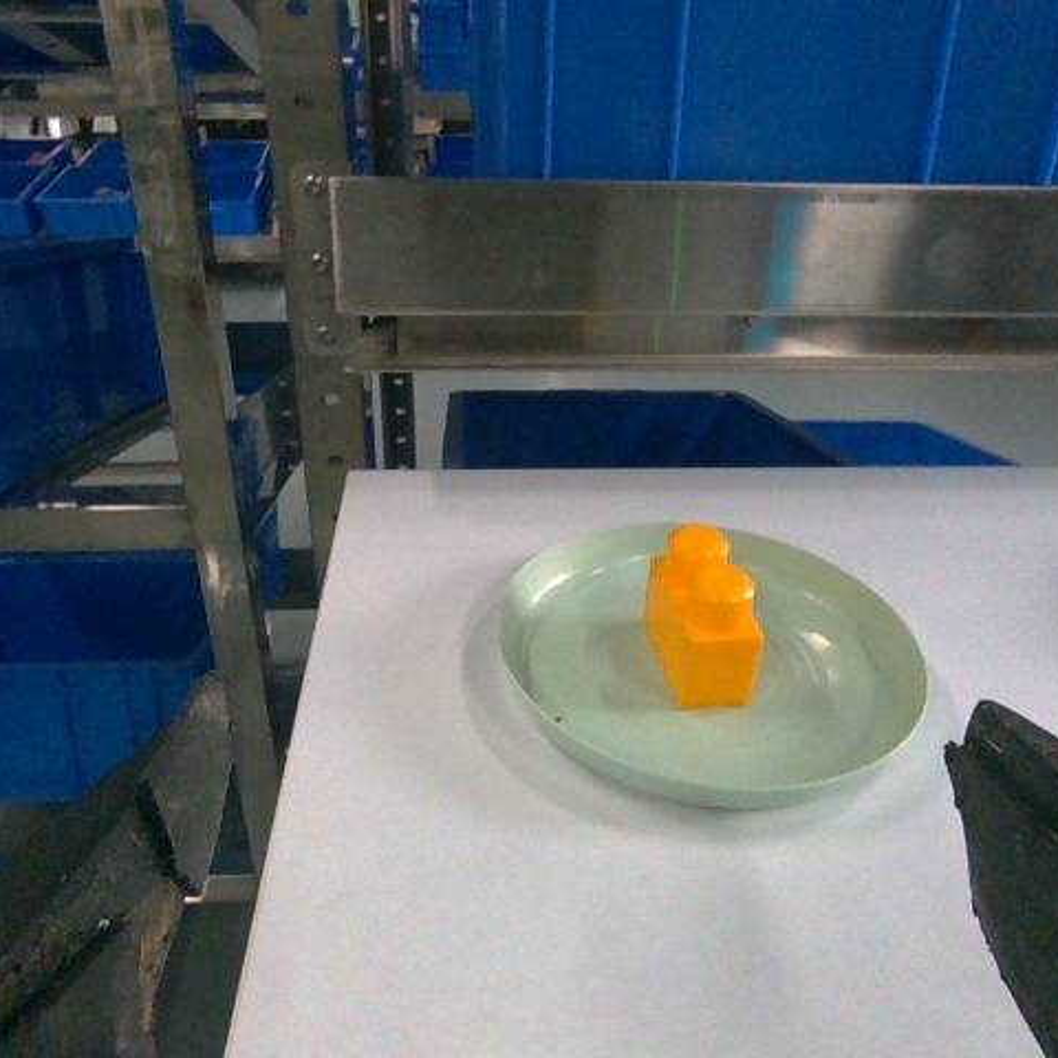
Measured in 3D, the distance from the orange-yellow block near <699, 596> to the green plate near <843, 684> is 83mm.
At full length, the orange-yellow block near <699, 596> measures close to 76mm.
